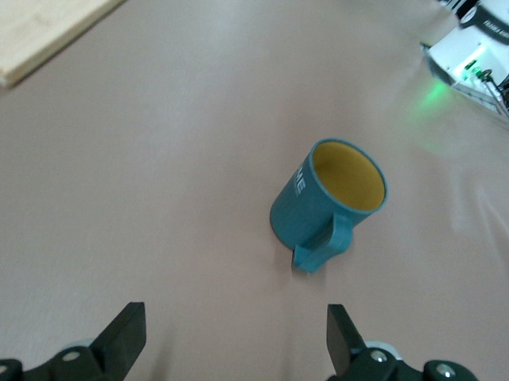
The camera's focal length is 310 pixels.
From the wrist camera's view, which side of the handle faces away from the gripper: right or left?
Right

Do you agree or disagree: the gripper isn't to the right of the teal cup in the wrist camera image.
Agree

